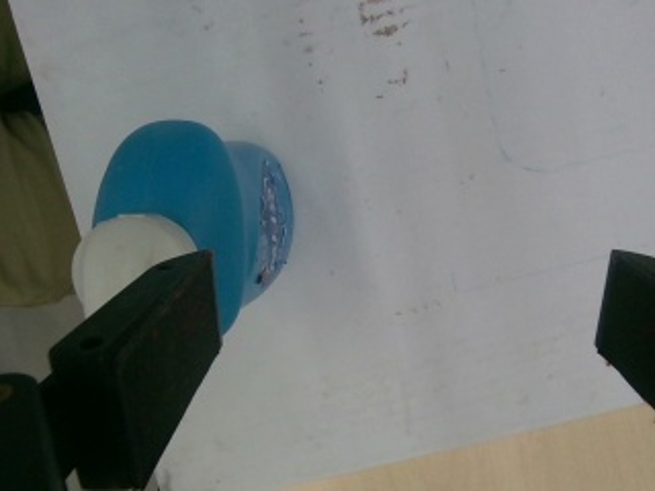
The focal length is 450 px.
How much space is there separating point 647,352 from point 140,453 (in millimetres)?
90

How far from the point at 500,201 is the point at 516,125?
2.15 inches

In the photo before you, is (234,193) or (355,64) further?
(355,64)

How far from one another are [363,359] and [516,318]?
4.69 inches

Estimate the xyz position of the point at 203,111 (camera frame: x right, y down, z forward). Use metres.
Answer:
(-0.084, -0.092, 0.313)

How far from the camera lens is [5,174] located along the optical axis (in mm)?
422

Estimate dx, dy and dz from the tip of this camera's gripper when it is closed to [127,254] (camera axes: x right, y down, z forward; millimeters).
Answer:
(-73, -4, 15)

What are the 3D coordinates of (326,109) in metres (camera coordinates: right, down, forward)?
(0.000, -0.094, 0.309)

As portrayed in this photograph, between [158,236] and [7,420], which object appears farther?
[158,236]

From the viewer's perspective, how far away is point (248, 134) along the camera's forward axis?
0.31m

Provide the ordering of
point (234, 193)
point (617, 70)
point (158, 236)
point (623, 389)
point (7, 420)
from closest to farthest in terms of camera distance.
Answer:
1. point (7, 420)
2. point (158, 236)
3. point (234, 193)
4. point (617, 70)
5. point (623, 389)

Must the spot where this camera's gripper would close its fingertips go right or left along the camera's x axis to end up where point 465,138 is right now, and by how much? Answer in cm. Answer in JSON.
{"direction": "right", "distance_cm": 7.9}

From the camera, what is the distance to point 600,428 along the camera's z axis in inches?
13.02

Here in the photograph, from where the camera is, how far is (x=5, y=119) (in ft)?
1.50

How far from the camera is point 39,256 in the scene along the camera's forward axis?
42.6 centimetres

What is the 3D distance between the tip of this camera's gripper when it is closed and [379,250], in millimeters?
210

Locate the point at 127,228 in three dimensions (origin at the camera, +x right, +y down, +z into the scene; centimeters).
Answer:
(-5.6, -0.5, 12.9)

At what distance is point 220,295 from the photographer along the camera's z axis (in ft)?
0.50

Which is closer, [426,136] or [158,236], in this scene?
[158,236]

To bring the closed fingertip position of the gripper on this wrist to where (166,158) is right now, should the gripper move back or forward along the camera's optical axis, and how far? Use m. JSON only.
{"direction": "forward", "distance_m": 0.044}

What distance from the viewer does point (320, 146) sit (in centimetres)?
31.2

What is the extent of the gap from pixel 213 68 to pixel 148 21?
5.2 centimetres

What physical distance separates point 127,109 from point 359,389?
0.846 ft

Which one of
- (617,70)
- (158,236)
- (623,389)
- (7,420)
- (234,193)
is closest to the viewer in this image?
(7,420)

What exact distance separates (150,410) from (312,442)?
0.30 metres

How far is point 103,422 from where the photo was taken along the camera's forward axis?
6.6 cm

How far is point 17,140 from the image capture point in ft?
1.45
